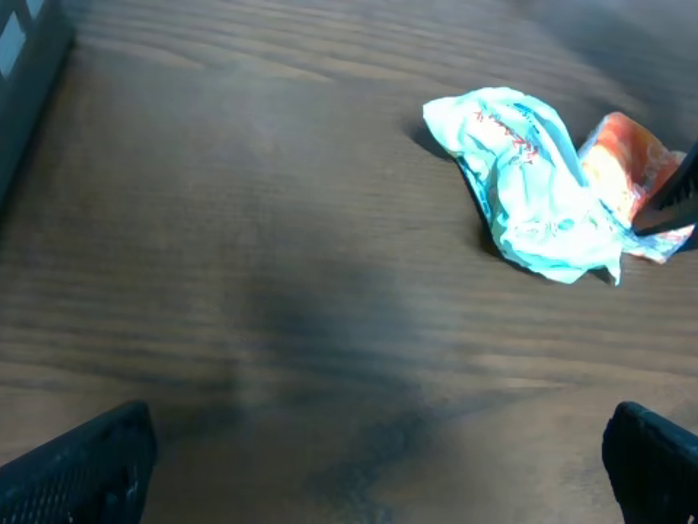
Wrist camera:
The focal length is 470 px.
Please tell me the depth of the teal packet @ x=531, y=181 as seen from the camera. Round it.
Around 20 cm.
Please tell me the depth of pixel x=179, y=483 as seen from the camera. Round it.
Around 16 cm.
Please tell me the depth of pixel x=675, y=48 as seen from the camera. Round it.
Around 35 cm.
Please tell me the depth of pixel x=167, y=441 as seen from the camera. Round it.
Around 17 cm.
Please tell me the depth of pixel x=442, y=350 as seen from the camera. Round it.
Around 20 cm.
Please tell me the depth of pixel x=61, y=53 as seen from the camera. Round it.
Around 24 cm.
